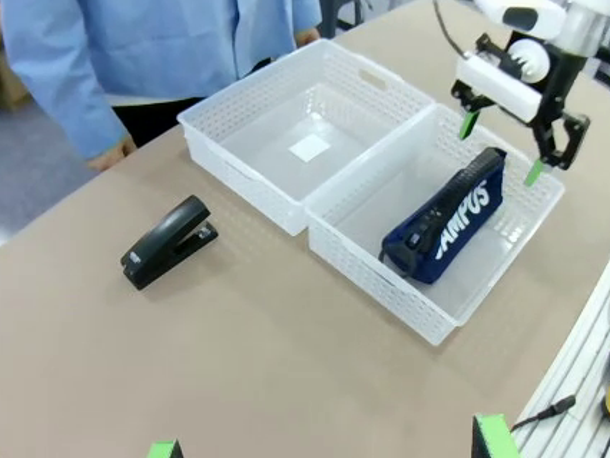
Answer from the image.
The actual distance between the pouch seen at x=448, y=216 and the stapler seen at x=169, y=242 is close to 311 mm.
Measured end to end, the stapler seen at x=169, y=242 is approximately 119 mm.
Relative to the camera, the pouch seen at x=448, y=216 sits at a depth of 557 mm.
